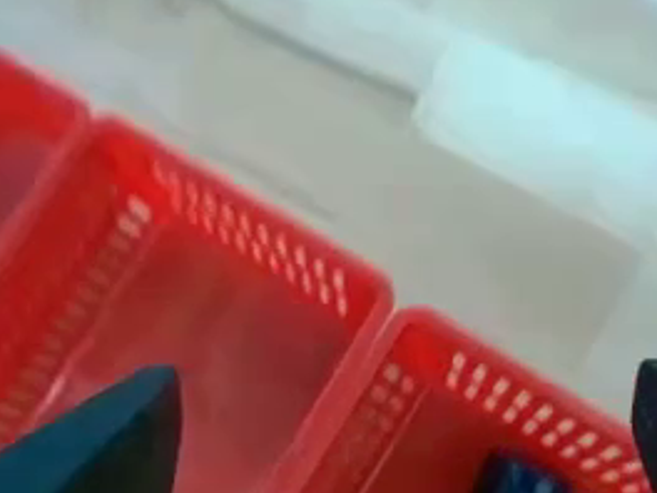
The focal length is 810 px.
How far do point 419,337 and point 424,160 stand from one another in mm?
87

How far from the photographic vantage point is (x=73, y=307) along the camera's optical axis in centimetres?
29.3

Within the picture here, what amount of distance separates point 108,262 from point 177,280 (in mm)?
26

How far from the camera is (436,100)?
0.30 meters

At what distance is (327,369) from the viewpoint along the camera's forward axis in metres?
0.28

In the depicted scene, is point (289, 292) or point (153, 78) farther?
point (153, 78)

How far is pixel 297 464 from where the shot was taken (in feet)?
0.74

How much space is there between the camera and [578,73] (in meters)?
0.30

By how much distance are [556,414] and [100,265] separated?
0.17 m

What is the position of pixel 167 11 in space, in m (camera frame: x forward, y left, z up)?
(0.331, 0.064, 0.095)

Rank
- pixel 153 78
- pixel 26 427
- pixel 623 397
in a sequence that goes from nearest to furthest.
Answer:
1. pixel 623 397
2. pixel 26 427
3. pixel 153 78

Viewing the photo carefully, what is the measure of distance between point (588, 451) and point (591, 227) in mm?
84

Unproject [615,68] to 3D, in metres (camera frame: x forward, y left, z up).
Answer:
(0.296, -0.106, 0.065)

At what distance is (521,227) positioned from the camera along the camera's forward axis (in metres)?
0.29

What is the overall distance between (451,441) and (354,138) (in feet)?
0.38

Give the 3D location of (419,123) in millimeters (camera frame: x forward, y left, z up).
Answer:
(303, -34, 46)

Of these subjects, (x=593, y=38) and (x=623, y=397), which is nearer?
(x=623, y=397)

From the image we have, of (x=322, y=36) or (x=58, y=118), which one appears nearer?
(x=58, y=118)

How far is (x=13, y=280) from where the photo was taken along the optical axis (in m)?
0.26

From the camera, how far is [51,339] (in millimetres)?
291

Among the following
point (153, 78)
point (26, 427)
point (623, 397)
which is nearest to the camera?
point (623, 397)

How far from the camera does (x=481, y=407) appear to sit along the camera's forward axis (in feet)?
0.87

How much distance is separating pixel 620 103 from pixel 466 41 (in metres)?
0.06
